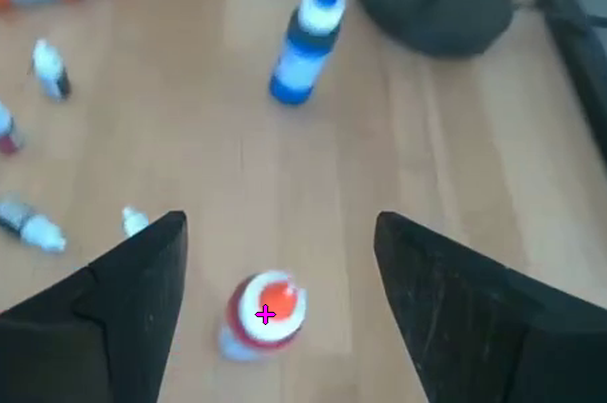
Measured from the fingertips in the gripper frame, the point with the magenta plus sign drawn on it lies 0.1 inches to the left, 2.4 inches down and 1.8 inches forward.
